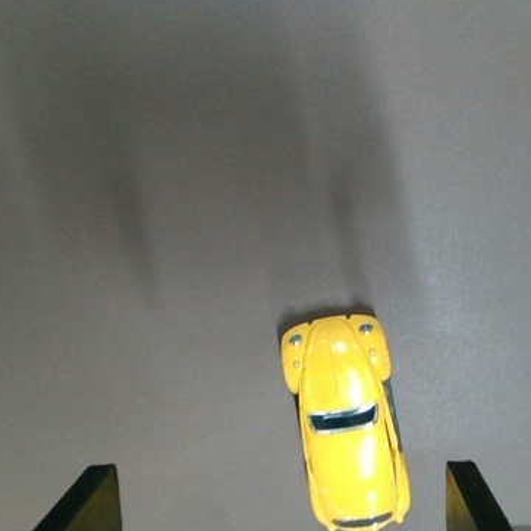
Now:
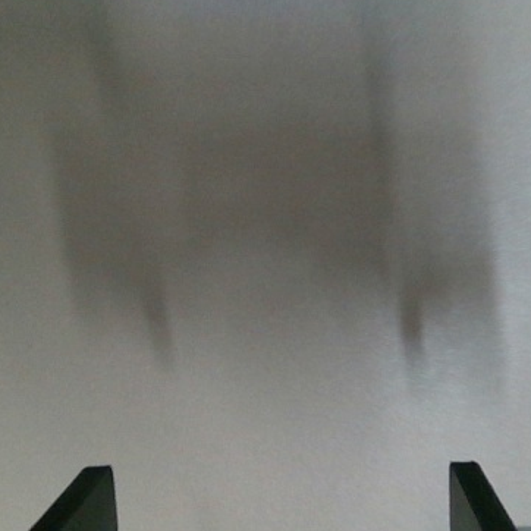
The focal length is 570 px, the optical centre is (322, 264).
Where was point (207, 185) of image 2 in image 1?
out of view
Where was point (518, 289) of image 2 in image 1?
out of view
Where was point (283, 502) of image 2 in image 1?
out of view
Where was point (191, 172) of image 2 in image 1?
out of view
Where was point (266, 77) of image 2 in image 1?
out of view
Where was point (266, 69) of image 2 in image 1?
out of view
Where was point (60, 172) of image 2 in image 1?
out of view
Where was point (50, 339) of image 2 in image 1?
out of view
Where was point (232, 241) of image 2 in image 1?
out of view
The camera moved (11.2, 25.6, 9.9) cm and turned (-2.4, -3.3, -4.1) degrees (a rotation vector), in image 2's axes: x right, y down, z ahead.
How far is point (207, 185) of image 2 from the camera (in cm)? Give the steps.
In image 1: out of view, so can't triangulate
Depth ≈ 19.9 cm
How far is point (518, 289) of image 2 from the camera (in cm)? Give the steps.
In image 1: out of view, so can't triangulate
Depth ≈ 19.6 cm
